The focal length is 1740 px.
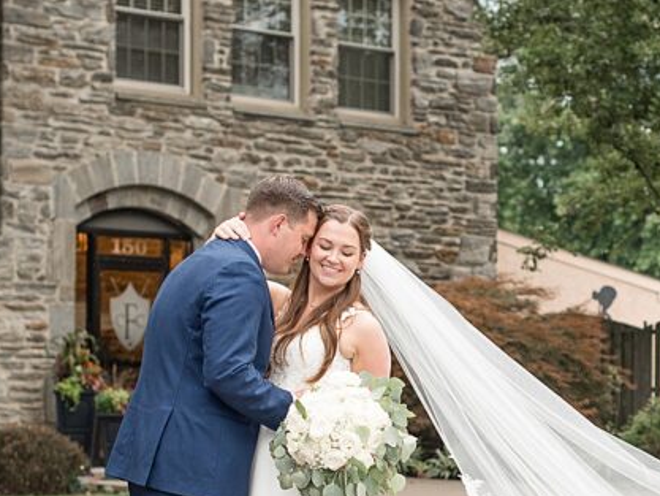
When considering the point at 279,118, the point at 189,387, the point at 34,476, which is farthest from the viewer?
the point at 279,118

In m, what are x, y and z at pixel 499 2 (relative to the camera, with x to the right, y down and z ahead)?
(1.92, -2.78, 19.84)

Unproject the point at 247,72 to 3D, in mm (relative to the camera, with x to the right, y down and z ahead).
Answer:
(-907, -1956, 19761)

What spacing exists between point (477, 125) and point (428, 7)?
1552 millimetres

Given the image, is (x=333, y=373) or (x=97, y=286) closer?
(x=333, y=373)

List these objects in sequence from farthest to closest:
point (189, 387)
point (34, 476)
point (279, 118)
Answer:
point (279, 118) → point (34, 476) → point (189, 387)

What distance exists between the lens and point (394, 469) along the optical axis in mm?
5718

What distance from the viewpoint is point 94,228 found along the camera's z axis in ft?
61.1

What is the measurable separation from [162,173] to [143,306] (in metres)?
1.43

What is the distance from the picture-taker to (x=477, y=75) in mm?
21095

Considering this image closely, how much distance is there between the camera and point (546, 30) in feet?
60.6

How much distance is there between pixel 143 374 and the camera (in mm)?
5807

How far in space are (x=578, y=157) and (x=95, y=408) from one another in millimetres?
24801

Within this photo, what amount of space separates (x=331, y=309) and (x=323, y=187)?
14.1 meters

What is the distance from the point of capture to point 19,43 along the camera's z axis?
18045mm

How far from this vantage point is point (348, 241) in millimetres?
5780

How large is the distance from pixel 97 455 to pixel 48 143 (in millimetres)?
3213

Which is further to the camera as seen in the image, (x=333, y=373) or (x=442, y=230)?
(x=442, y=230)

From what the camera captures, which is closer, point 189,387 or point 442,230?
point 189,387

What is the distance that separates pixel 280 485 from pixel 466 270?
1558 centimetres

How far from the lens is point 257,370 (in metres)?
5.64

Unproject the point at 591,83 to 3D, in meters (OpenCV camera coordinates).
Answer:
(2.77, -1.75, 18.44)

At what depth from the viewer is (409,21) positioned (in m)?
20.6
